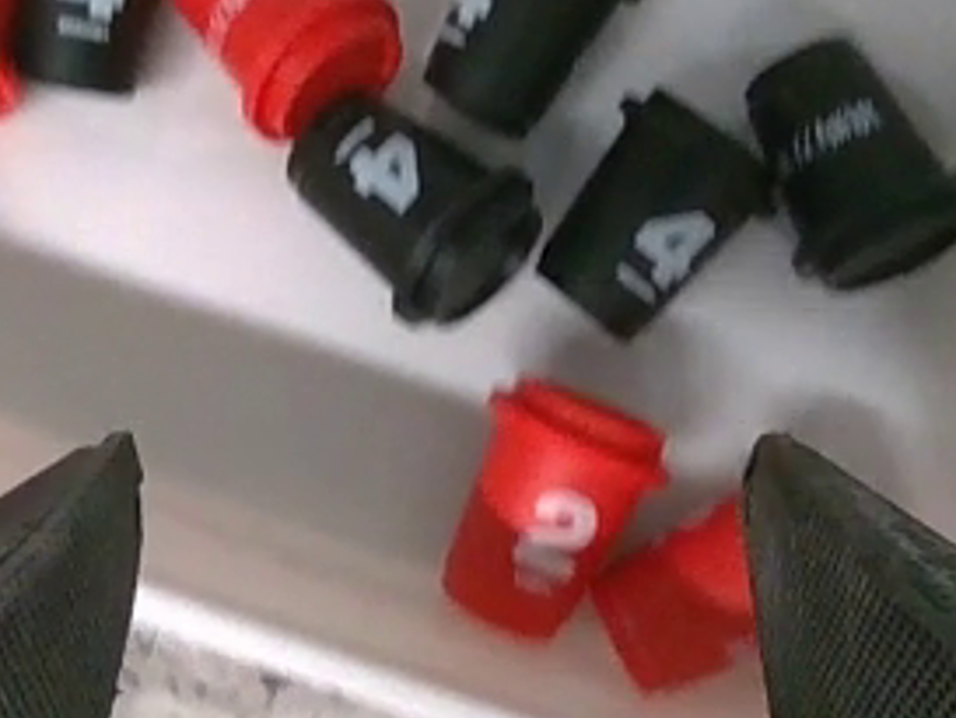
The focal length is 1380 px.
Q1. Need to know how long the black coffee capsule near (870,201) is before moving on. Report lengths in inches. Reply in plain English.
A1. About 1.8in, I think.

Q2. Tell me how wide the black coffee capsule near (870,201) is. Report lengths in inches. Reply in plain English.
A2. 1.1in wide.

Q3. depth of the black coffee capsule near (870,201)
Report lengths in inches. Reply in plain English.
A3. Somewhere near 9.8in.

